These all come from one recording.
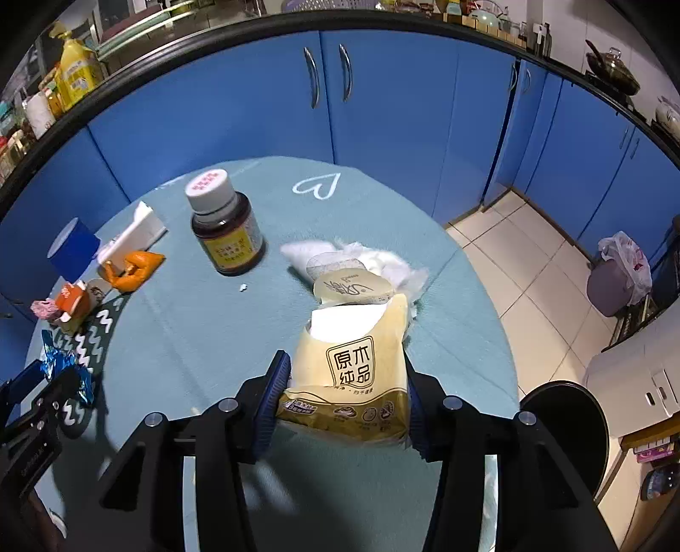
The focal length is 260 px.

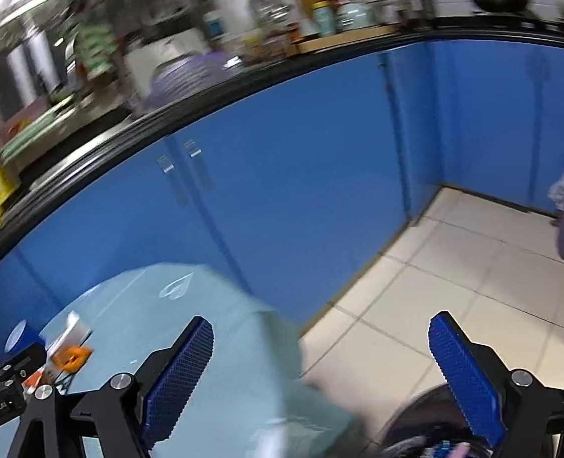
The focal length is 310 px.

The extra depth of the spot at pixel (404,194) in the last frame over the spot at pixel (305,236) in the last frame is 28.3cm.
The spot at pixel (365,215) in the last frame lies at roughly 101.7cm from the camera.
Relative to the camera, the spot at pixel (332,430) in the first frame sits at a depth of 7.8cm.
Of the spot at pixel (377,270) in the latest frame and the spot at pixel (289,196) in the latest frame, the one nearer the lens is the spot at pixel (289,196) in the latest frame.
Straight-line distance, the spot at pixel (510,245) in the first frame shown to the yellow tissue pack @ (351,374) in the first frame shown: 114.0cm.
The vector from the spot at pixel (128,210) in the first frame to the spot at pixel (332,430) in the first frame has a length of 39.4cm.
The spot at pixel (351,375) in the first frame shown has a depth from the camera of 9.5cm.
